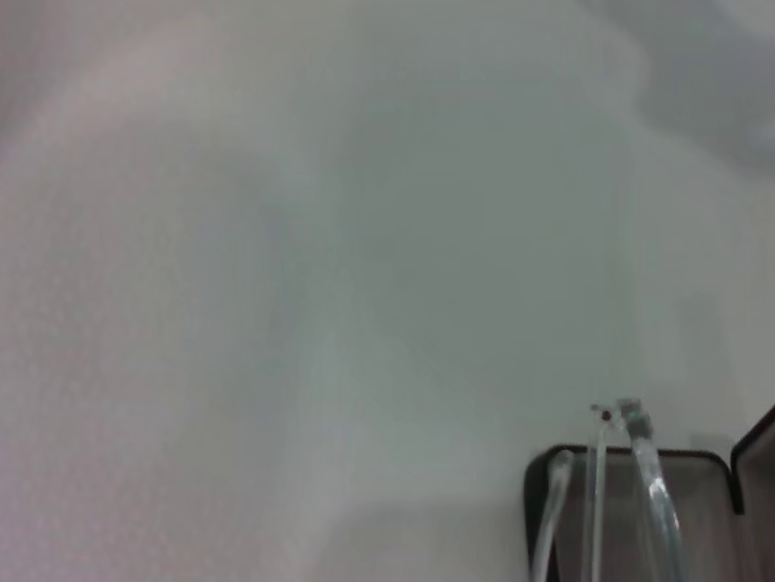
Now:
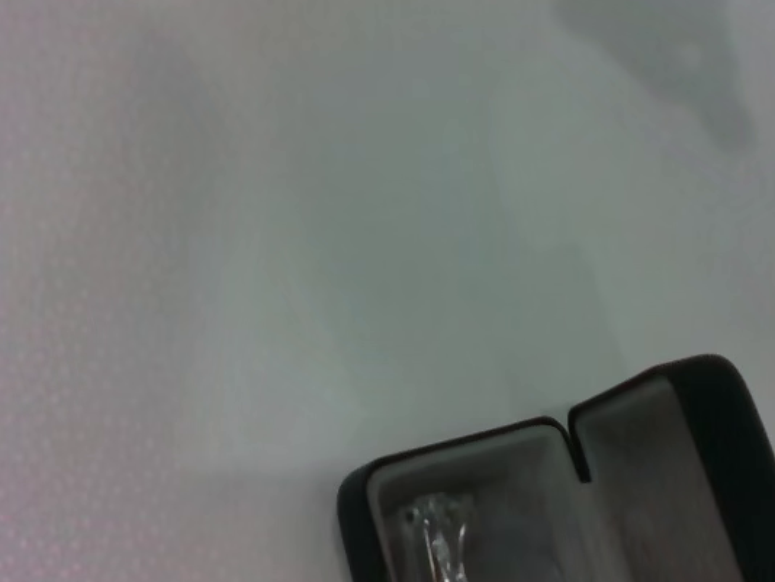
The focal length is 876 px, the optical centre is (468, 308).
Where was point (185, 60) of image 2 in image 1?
[276, 180]
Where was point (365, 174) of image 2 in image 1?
[434, 261]
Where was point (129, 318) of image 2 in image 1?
[241, 408]
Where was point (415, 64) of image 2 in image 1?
[475, 154]
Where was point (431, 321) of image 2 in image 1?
[499, 387]
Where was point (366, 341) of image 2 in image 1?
[441, 411]
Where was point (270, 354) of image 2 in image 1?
[358, 429]
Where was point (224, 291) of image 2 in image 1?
[317, 377]
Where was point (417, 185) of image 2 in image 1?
[481, 264]
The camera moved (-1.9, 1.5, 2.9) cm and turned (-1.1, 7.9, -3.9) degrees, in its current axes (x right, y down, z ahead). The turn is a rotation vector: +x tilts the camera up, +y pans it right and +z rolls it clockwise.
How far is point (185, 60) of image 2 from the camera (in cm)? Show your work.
In image 1: (276, 180)
Lens distortion: small
Corrected for the turn = (276, 180) rotated by (1.1, -7.9, 3.9) degrees = (154, 140)
Shift in y = 140 - 60 = 80 px
Pixels from centre = 140 - 308 = -168 px
Depth = (focal length · move down - pixels from centre · move ahead) / shift = (876 · 1.5 - (-168) · 2.9) / 80 = (1314 - (-487.2)) / 80 = 1801.2 / 80 = 22.5 cm
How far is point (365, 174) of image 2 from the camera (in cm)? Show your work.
In image 1: (434, 261)
Lens distortion: small
Corrected for the turn = (434, 261) rotated by (1.1, -7.9, 3.9) degrees = (316, 237)
Shift in y = 237 - 174 = 63 px
Pixels from centre = 237 - 308 = -71 px
Depth = (focal length · move down - pixels from centre · move ahead) / shift = (876 · 1.5 - (-71) · 2.9) / 63 = (1314 - (-205.9)) / 63 = 1519.9 / 63 = 24.1 cm
